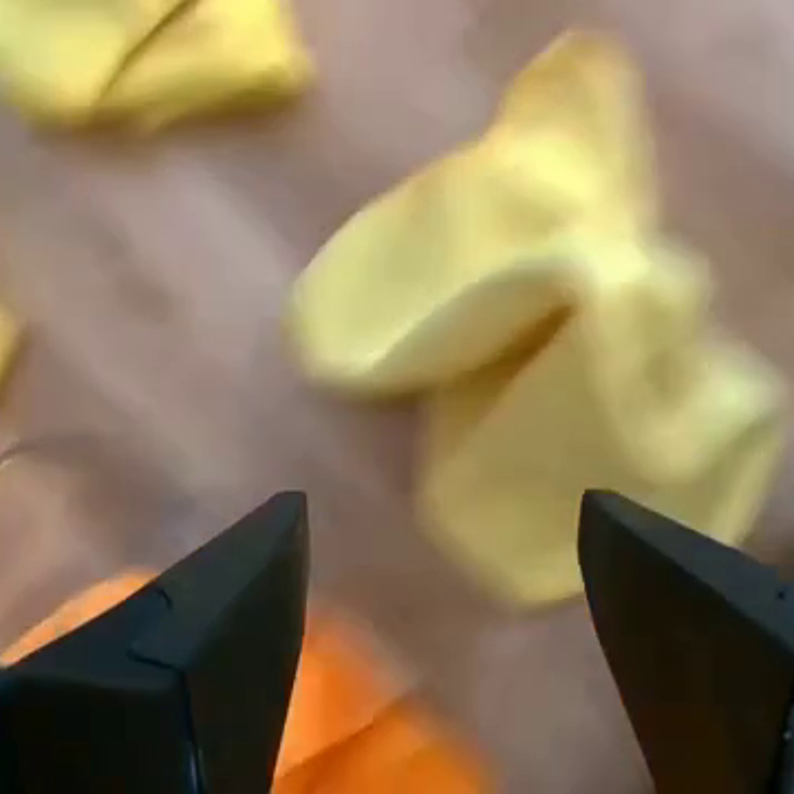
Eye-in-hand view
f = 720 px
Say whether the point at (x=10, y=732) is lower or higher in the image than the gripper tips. The point at (x=10, y=732) is lower in the image.
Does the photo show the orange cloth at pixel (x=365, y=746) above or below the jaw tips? The orange cloth at pixel (x=365, y=746) appears below the jaw tips in the photo.
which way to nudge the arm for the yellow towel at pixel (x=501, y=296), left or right It's right for the yellow towel at pixel (x=501, y=296).
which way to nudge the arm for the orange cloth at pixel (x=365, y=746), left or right It's left for the orange cloth at pixel (x=365, y=746).
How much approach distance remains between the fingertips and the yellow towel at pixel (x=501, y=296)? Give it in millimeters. Around 105 millimeters to go.
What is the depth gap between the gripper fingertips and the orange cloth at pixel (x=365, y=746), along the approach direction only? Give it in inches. Still 4.0 inches.
